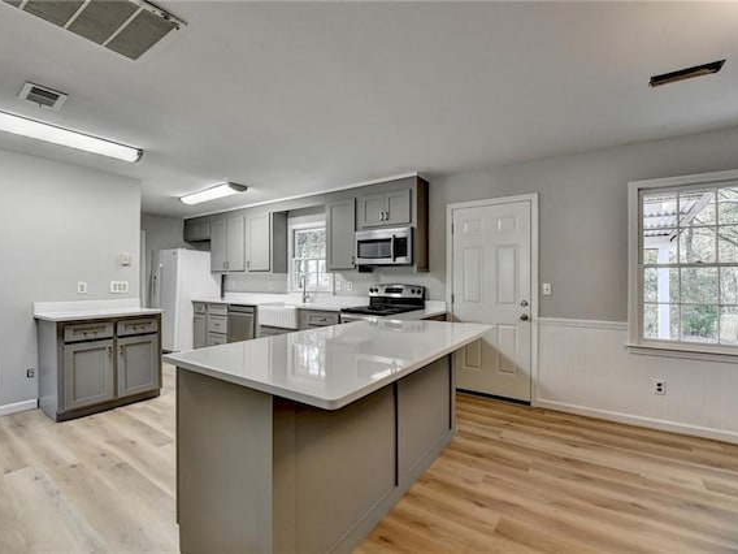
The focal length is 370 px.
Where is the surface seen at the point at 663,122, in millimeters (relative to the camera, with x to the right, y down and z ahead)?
(2165, -1134, 2708)

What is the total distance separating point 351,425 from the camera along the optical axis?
1.68m

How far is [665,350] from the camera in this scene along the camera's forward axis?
3002 millimetres

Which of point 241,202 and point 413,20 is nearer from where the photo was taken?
point 413,20

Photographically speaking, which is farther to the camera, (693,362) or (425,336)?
(693,362)

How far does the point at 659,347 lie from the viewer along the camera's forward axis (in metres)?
3.02

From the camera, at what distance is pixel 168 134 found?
2.88 meters

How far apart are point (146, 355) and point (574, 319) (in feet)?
13.5

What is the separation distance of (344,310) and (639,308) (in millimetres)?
2697

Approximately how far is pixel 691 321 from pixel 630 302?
0.44 m

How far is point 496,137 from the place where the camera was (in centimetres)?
300

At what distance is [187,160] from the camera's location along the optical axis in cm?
351

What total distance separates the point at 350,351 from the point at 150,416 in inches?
98.8

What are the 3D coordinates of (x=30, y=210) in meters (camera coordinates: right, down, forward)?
(-3.12, -0.62, 3.36)

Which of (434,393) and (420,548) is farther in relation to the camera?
(434,393)

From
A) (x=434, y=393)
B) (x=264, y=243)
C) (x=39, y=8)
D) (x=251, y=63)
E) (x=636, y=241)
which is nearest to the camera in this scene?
(x=39, y=8)

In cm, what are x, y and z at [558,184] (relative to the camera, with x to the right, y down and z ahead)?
(178, -88, 347)

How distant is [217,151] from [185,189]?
1.60 m

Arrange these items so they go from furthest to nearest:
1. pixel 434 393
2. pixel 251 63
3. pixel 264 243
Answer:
pixel 264 243 > pixel 434 393 > pixel 251 63

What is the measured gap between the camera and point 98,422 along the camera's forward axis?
310 centimetres

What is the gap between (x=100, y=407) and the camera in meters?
3.31

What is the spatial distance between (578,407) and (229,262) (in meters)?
4.99

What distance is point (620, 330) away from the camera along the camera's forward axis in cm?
319
